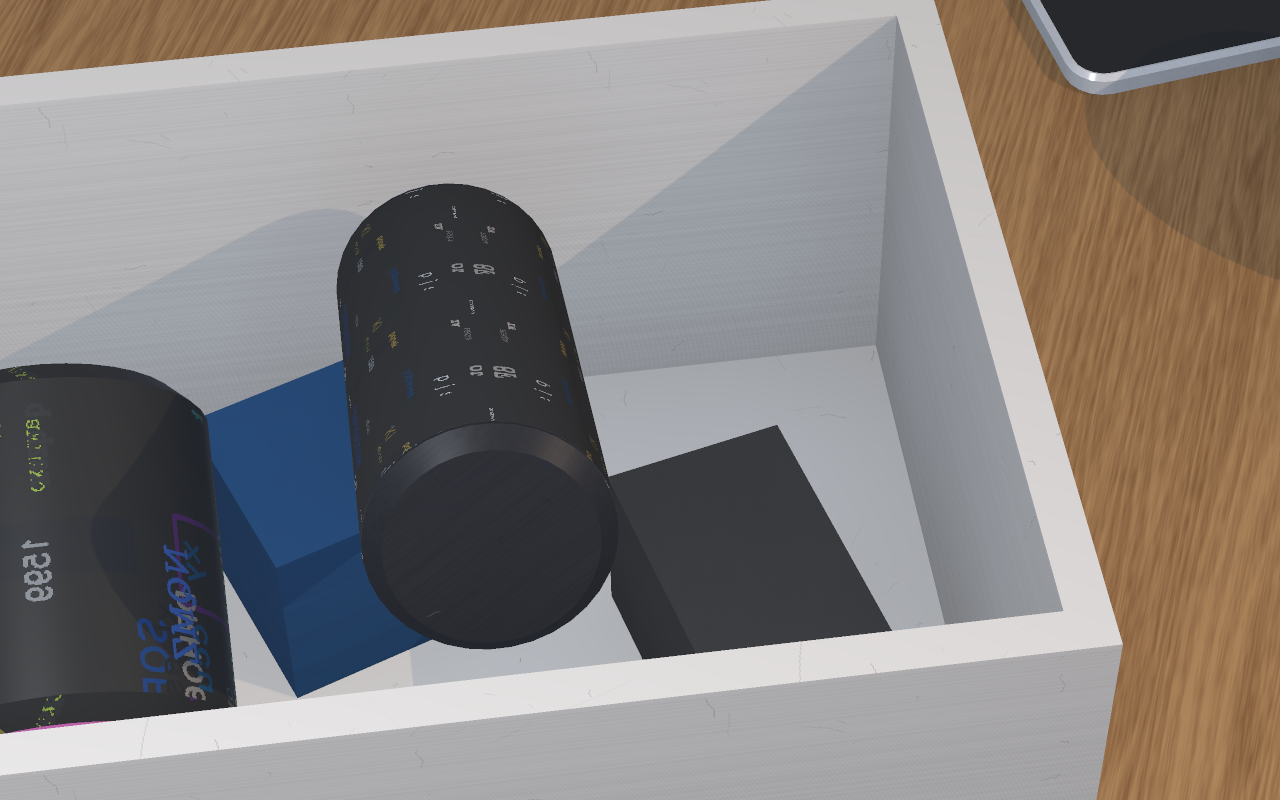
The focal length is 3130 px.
1. The spot at pixel x=1229, y=627 is how far from the can at pixel x=470, y=422? (Unit: centimeters) Tell me briefly.
Just about 23.7 cm.
2. The can at pixel x=470, y=422 or the spot at pixel x=343, y=449, farther from camera? Answer in a sentence.
The spot at pixel x=343, y=449 is the farther one.
3. What's the depth to the spot at pixel x=630, y=381? (Unit: centimeters) Answer in a sentence.
I'd say 82.7 cm.
4. Camera-to-spot at pixel x=1206, y=664 range? (Unit: centimeters) Answer in a sentence.
That's 76.8 cm.
